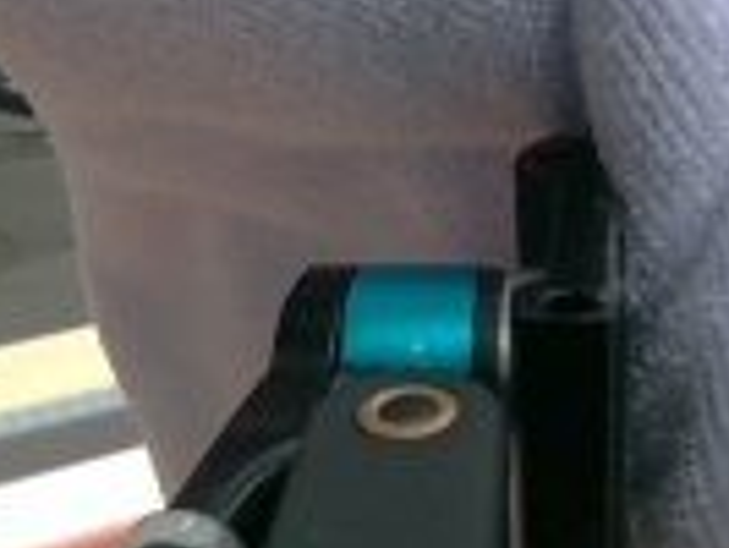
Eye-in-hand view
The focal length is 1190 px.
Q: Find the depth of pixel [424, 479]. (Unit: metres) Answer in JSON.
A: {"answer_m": 0.066}
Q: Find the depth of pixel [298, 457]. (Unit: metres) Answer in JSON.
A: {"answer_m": 0.069}
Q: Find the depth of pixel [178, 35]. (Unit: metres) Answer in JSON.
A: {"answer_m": 0.095}
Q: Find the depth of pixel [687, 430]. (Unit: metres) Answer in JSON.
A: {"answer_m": 0.082}
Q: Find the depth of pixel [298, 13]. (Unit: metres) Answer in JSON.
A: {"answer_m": 0.091}
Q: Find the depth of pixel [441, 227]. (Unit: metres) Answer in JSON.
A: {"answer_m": 0.105}
